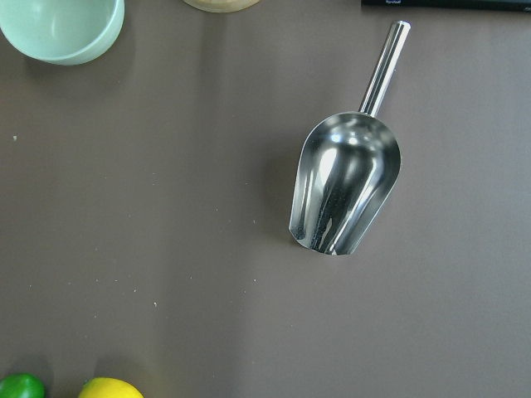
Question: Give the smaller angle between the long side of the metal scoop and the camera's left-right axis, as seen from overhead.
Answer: 75°

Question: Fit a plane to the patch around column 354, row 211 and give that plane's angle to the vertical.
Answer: 85°

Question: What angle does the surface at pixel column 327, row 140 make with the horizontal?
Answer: 31°

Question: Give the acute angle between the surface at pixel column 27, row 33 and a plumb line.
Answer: 30°

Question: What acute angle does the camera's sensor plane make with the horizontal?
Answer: 6°

